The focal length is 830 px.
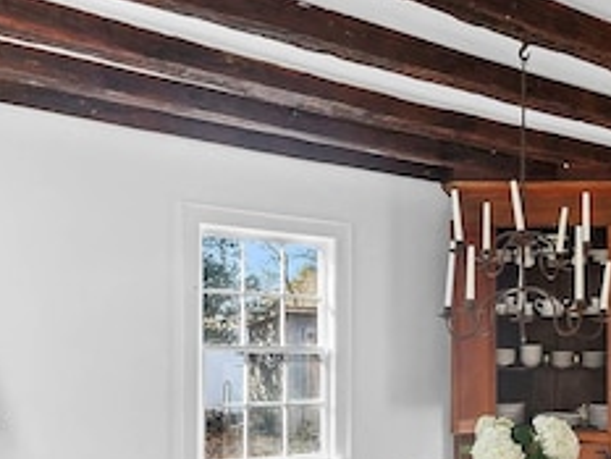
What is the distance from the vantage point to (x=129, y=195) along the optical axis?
4666 millimetres

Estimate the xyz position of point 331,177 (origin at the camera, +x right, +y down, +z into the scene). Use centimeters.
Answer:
(19, -30, 517)

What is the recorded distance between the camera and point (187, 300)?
4.74 metres

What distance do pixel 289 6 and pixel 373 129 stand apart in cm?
174

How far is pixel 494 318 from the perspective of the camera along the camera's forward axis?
504 cm

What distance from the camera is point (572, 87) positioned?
3.83 meters

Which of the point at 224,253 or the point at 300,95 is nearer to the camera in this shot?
the point at 300,95

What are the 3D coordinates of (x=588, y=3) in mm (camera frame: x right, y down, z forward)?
(1008, -802, 2931)

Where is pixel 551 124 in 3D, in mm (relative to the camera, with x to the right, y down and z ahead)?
(1349, -579, 4478)

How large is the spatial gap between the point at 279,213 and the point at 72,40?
5.84 feet

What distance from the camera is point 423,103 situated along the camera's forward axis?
4.25m

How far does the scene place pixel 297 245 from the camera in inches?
203

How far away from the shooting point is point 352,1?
3.09 m

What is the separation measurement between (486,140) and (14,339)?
2.54 meters

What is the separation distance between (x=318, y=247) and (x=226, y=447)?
1.30m

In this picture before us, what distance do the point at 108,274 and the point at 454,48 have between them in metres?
2.17

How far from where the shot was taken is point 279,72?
3.88 metres

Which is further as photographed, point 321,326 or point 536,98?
point 321,326

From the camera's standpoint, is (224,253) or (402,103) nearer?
(402,103)

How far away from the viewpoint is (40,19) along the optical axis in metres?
3.39

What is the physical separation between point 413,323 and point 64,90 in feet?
7.78
